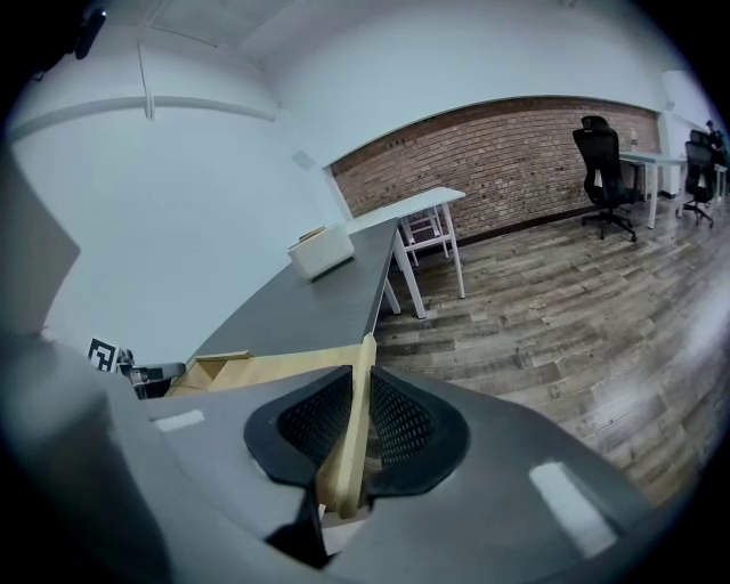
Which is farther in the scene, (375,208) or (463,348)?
(375,208)

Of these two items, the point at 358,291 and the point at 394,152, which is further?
the point at 394,152

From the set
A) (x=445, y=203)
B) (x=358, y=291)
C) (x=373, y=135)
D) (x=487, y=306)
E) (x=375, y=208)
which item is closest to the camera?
(x=358, y=291)

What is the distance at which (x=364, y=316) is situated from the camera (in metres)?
0.286

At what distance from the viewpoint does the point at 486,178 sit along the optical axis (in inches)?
51.59

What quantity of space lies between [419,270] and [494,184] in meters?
1.180

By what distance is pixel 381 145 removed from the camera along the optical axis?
1.392 m

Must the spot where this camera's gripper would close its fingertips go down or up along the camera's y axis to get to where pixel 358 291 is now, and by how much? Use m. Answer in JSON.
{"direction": "up", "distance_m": 0.042}

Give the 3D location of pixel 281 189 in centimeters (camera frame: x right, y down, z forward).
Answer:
(-66.4, -75.5, 116.3)

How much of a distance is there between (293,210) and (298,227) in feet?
0.504

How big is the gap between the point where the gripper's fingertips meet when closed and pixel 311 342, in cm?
20.4

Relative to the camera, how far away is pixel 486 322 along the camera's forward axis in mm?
918

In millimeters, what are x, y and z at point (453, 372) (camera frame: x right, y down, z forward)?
(452, 446, 784)

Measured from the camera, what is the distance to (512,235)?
1464 millimetres

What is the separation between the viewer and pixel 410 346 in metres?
1.043

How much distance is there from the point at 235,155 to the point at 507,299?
2.036 meters

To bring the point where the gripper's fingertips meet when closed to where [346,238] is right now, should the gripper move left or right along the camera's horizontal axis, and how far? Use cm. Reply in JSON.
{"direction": "left", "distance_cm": 5.8}

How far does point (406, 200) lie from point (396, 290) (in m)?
0.820

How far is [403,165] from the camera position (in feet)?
4.789

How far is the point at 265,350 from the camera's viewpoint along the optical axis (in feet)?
1.062

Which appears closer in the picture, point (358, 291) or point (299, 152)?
point (358, 291)

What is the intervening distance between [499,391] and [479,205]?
1663 millimetres

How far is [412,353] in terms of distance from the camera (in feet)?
3.258

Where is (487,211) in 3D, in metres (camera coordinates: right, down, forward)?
(1.250, -0.773, 1.479)

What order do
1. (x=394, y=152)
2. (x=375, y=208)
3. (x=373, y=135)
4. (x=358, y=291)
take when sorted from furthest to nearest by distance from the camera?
(x=375, y=208)
(x=394, y=152)
(x=373, y=135)
(x=358, y=291)

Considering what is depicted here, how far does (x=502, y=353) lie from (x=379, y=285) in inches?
33.39

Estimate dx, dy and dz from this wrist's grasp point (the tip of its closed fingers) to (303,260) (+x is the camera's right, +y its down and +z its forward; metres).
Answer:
(-0.187, -0.134, 0.408)
